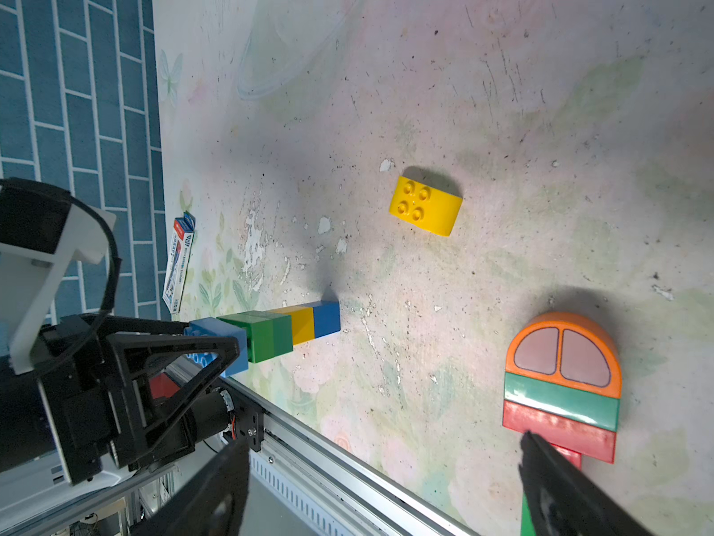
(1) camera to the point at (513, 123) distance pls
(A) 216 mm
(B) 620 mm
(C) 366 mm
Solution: (A)
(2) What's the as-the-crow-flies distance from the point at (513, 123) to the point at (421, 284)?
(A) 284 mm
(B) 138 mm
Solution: (B)
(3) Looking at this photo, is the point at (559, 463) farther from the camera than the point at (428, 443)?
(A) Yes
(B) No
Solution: (B)
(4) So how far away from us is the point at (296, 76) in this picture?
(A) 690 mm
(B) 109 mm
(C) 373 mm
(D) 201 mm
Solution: (C)
